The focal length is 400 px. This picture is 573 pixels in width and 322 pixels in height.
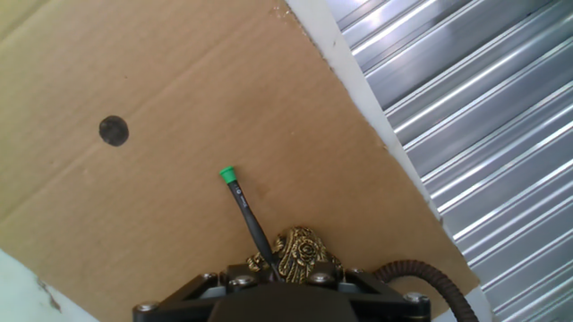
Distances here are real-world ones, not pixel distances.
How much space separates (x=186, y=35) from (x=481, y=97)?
0.836 feet

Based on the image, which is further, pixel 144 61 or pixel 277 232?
pixel 277 232

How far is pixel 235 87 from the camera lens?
30.5cm

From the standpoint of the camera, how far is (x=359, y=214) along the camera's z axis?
1.203ft

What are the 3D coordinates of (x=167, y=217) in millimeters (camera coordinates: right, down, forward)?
(-100, 50, 333)

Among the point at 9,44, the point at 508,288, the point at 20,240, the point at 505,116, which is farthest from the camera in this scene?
the point at 508,288

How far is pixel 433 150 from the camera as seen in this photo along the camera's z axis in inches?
14.50

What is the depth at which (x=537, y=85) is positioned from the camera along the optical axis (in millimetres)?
365

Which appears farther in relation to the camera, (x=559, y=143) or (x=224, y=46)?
(x=559, y=143)

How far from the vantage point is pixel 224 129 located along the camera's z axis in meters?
0.32

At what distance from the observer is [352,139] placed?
1.117 feet

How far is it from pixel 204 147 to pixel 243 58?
7.5 centimetres

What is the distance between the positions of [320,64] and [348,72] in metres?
0.03

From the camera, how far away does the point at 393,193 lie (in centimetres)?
36.7

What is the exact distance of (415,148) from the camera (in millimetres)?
364

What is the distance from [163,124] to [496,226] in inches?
13.28

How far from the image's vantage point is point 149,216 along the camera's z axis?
0.33 metres

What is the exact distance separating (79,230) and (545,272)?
1.548 feet

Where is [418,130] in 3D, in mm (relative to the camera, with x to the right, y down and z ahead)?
(114, -24, 358)

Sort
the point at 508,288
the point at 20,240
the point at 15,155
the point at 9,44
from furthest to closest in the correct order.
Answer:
the point at 508,288
the point at 20,240
the point at 15,155
the point at 9,44

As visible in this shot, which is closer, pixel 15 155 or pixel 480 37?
pixel 15 155

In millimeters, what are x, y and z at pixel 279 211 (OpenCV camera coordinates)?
(-8, 47, 350)

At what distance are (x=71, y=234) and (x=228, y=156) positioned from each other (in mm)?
140
